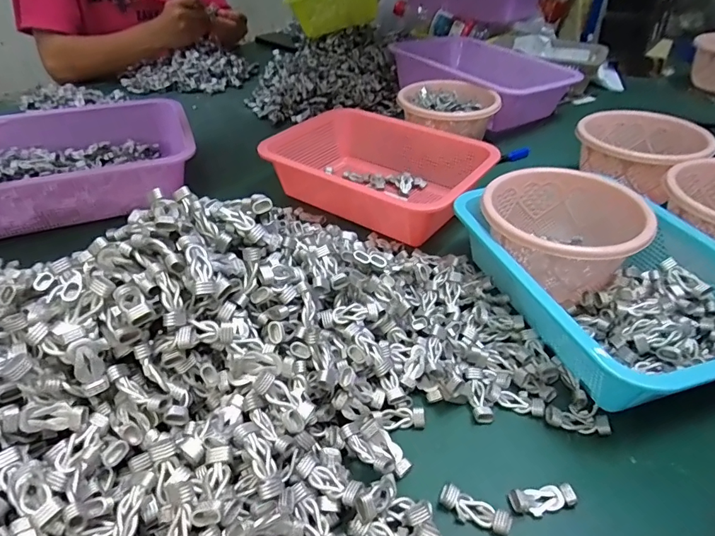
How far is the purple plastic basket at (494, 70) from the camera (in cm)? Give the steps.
Opposite edges: (389, 49), (560, 101)
Real size ≈ 32.5 cm
Apparent size = √((560 − 389)² + (101 − 49)²) = 179 px
Focal length ≈ 460 px
Depth = focal length × real size ÷ apparent size = 460 × 32.5 ÷ 179 = 83.5 cm
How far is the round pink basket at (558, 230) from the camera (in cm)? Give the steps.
Opposite edges: (502, 175), (607, 284)
Real size ≈ 14.9 cm
Apparent size = √((607 − 502)² + (284 − 175)²) = 151 px
Depth = focal length × real size ÷ apparent size = 460 × 14.9 ÷ 151 = 45.4 cm
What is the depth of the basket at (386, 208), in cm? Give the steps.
Opposite edges: (259, 144), (458, 196)
Real size ≈ 27.2 cm
Apparent size = √((458 − 259)² + (196 − 144)²) = 206 px
Depth = focal length × real size ÷ apparent size = 460 × 27.2 ÷ 206 = 60.7 cm
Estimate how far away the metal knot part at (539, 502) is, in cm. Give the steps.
Opposite edges: (510, 505), (577, 496)
Real size ≈ 4.5 cm
Apparent size = √((577 − 510)² + (505 − 496)²) = 68 px
Depth = focal length × real size ÷ apparent size = 460 × 4.5 ÷ 68 = 30.4 cm
